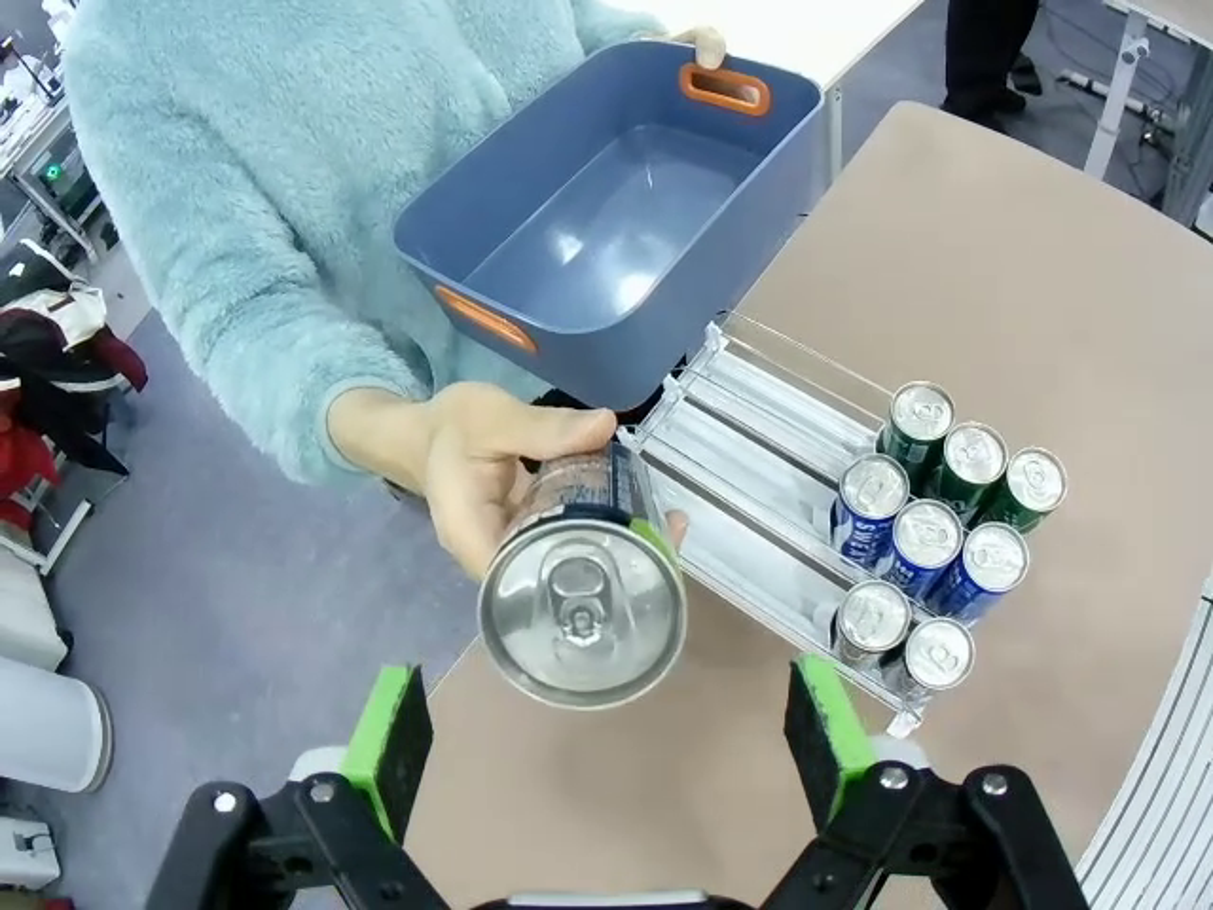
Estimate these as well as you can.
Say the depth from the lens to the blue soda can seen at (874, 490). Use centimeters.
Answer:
The blue soda can seen at (874, 490) is at a depth of 47.3 centimetres.
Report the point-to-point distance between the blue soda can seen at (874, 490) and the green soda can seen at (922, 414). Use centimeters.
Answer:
The distance separating the blue soda can seen at (874, 490) and the green soda can seen at (922, 414) is roughly 7.5 centimetres.
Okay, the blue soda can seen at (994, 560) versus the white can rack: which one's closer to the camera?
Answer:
Measured from the camera, the closer of the blue soda can seen at (994, 560) and the white can rack is the blue soda can.
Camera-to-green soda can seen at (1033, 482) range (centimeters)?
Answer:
Seen from the camera, the green soda can seen at (1033, 482) lies at a depth of 44.1 centimetres.
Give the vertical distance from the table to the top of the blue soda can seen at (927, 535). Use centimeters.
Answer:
The top of the blue soda can seen at (927, 535) is 14.3 centimetres above the table.
